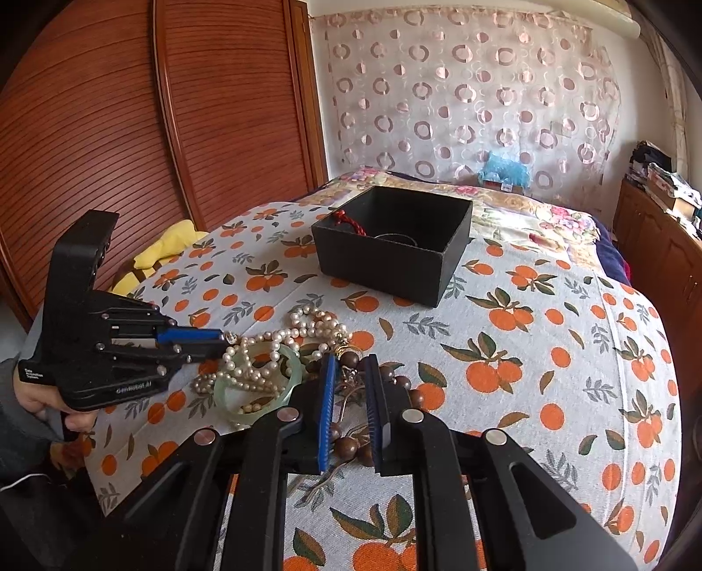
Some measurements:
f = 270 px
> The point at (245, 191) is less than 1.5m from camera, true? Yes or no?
yes
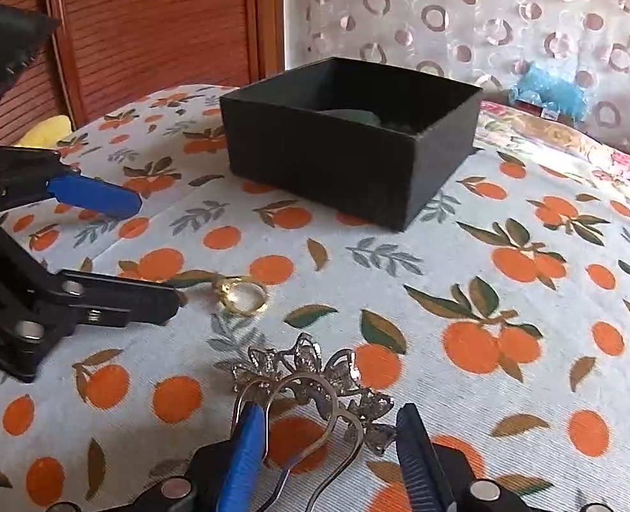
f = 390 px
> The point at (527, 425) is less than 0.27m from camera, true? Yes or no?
yes
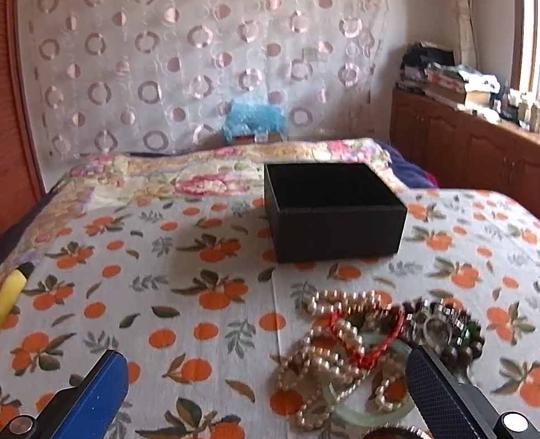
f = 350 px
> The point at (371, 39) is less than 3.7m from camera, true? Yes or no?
yes
